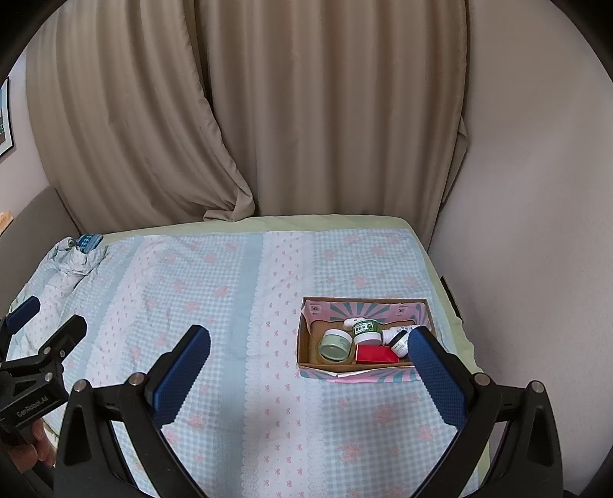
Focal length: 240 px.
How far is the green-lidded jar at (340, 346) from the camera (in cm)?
53.2
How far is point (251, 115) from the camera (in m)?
0.725
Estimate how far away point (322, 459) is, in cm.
36.4
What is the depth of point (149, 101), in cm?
58.8
